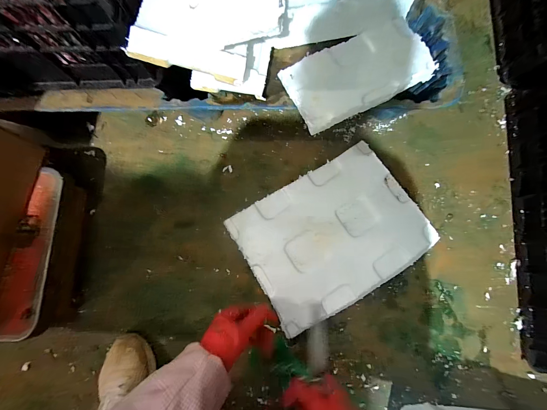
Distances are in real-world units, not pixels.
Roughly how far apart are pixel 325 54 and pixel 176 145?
356mm

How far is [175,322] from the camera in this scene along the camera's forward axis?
1.623ft

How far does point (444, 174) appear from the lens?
54.0cm

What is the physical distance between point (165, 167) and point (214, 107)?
0.662 feet

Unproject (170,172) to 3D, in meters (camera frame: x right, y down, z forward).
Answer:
(-0.228, -0.073, 0.544)

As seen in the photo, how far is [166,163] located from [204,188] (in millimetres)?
104

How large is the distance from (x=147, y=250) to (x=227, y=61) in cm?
40.0

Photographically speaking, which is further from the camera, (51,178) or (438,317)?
(438,317)

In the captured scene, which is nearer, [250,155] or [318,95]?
[318,95]

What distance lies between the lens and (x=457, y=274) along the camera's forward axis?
51.4cm

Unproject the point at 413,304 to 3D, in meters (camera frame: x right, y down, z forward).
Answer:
(0.284, 0.203, 0.498)

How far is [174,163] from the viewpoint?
1.798 feet

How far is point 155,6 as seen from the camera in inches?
13.57

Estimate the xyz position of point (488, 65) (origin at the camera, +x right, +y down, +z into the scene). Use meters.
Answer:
(0.504, -0.327, 0.575)

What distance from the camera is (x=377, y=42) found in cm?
41.7

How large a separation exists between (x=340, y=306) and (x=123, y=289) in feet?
1.451

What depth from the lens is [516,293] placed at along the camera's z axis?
495mm

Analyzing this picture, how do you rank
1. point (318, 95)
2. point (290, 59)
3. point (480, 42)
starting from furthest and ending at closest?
point (480, 42) > point (290, 59) > point (318, 95)

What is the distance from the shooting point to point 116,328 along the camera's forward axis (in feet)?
1.615

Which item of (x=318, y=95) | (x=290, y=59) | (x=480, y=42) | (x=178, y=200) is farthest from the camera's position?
(x=480, y=42)

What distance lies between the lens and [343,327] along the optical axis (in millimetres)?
492

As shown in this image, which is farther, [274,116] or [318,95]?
[274,116]

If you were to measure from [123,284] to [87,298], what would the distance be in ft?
0.237
